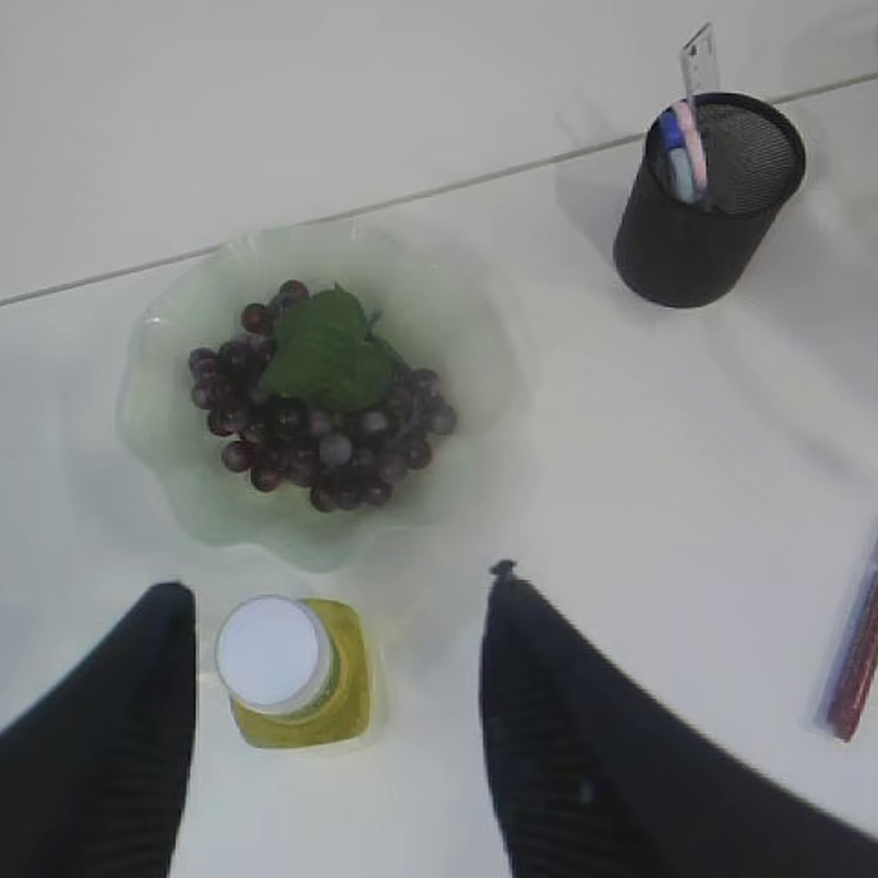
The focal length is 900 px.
The white cap: left or right of the hand?
I'd say left.
Along the tool's pointing axis, how far past the tip is the white cap in cm? A rough figure will do.
Approx. 17 cm.
How much up-down offset separates the white cap from the TCP's approach line in the tool frame in cm? A rough figure will do.
Jog 12 cm down.
